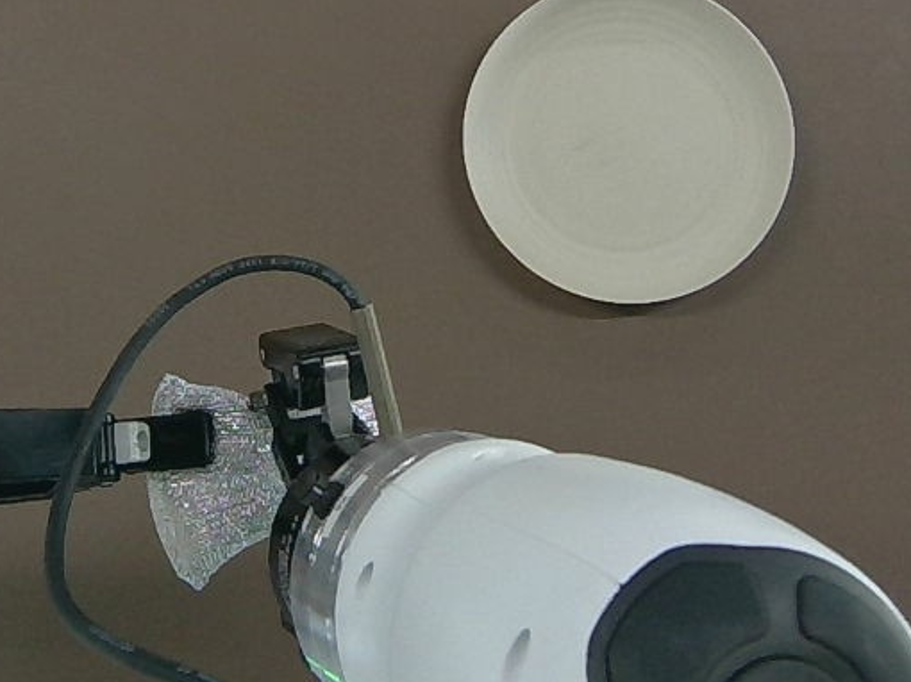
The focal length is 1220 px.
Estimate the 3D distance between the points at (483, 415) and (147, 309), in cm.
24.3
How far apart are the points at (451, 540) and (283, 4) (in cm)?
64.3
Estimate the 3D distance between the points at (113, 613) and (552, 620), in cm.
66.9
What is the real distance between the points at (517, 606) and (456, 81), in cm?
64.7
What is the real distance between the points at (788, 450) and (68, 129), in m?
0.55
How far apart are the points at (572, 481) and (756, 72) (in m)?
0.63
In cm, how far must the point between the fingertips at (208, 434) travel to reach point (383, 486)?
21.6
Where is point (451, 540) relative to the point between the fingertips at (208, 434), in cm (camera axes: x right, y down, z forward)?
9.5, -3.2, -25.6
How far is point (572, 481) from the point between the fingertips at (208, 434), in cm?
29.3
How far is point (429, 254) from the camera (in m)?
0.85
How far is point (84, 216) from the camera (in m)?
0.85
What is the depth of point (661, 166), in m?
0.85
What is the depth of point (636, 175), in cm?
84.8
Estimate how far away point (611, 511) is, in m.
0.24
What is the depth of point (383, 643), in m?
0.29
